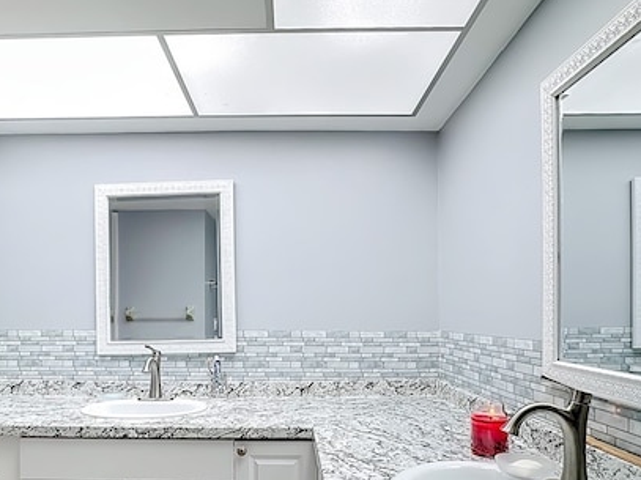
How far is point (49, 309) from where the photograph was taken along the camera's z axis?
2383 mm

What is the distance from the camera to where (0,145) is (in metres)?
2.47

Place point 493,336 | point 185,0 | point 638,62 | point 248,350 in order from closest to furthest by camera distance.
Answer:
point 638,62 → point 185,0 → point 493,336 → point 248,350

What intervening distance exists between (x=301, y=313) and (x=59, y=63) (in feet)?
4.81

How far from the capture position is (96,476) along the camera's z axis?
1.70 metres

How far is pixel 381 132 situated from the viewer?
262 centimetres

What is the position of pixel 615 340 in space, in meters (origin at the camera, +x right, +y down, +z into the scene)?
(0.67, 0.24, 1.23)

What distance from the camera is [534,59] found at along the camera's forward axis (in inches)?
66.9

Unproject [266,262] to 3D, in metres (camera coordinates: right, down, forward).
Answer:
(-0.27, 0.11, 2.49)

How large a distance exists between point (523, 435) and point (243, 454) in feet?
3.04

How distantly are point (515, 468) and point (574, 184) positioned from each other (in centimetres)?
74

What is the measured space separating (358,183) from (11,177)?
1726 mm

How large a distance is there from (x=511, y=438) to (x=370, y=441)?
421 mm

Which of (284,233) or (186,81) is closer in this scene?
(186,81)

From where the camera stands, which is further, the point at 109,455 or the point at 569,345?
the point at 109,455

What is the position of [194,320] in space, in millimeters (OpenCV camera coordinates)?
(-616, 393, 2406)

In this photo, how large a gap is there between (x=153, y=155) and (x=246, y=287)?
799 mm

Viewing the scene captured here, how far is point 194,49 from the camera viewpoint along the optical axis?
1787mm

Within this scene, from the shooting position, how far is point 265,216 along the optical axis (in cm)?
251

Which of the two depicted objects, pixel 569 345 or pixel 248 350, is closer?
pixel 569 345

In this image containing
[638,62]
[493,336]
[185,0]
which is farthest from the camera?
[493,336]

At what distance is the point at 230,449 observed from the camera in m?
1.75

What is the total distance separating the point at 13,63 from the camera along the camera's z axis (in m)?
1.83
